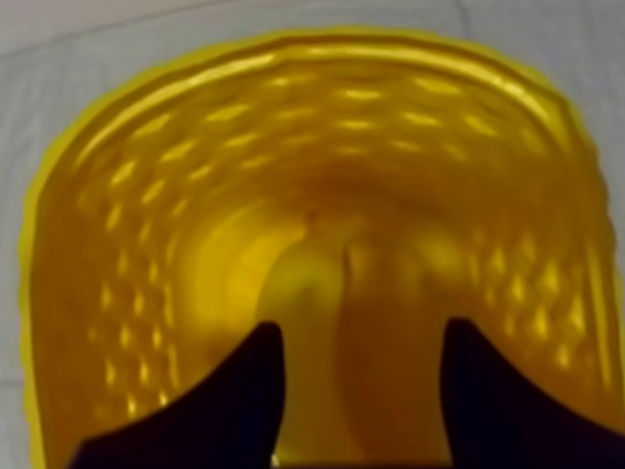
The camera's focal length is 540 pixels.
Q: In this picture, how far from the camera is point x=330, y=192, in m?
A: Estimated at 0.231 metres.
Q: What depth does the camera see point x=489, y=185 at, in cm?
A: 19.6 centimetres.
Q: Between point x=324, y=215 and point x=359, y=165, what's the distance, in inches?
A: Around 1.2 inches, point to point.
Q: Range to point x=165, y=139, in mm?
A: Depth: 186 millimetres.
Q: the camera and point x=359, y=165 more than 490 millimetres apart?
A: No
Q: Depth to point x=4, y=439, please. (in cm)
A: Estimated at 24.9 centimetres.
